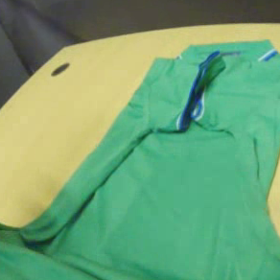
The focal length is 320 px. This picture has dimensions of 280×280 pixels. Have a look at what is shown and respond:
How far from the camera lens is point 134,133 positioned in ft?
1.342

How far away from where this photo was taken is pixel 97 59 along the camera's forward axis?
719mm

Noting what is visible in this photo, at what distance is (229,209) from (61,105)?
43.9cm

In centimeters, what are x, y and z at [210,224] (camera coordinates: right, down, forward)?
(6.4, 9.1, 27.4)

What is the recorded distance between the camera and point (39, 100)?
0.679 m

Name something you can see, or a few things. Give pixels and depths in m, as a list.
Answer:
- shirt (175, 224): 0.291 m

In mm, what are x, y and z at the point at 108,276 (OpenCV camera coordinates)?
(-40, 140, 268)

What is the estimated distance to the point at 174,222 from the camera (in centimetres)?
29.3

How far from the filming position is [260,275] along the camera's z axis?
21.7 cm

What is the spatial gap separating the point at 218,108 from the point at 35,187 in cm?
29.4

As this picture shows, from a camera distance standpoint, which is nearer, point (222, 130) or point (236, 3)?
point (222, 130)

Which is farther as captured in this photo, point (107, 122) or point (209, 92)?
point (107, 122)

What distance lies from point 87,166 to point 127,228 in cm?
12.2

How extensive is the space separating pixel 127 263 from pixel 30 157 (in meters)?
0.315

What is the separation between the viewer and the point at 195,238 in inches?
10.63

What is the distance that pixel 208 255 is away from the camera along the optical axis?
9.91 inches

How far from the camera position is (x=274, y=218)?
0.252 m

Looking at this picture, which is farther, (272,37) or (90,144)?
(272,37)
